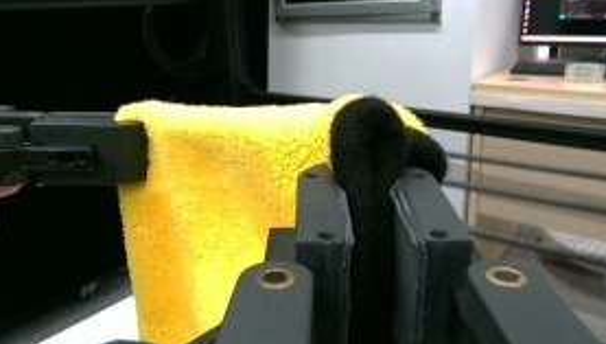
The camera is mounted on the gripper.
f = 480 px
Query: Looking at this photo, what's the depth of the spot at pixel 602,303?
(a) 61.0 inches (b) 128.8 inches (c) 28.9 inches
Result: a
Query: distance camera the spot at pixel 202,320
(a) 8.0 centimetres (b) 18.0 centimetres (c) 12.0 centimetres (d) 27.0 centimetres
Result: b
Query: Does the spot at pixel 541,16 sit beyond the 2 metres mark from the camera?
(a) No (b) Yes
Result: a
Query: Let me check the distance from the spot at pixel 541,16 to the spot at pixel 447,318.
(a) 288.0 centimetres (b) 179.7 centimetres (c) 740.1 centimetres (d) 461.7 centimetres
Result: b
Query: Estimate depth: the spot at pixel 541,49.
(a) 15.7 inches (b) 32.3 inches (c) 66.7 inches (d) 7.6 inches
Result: c
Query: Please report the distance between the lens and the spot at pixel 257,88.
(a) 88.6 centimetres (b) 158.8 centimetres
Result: b
